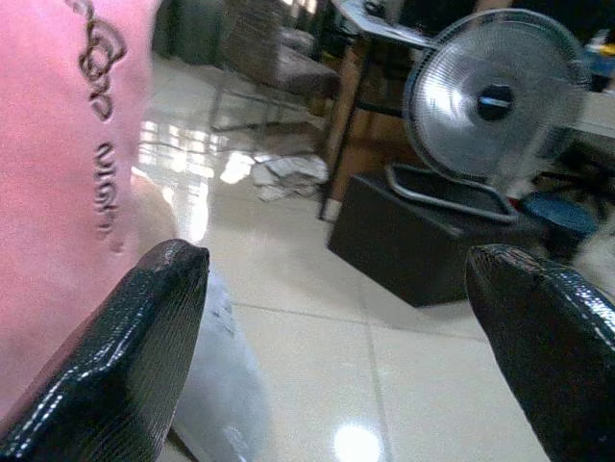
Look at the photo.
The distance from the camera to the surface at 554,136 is 38.8 inches.
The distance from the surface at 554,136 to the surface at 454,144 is 9.5 inches.
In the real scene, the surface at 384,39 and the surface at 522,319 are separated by 46.0 inches, point to point.
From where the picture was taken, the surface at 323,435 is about 32.6 inches away.
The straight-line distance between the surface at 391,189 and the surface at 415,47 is 16.0 inches.
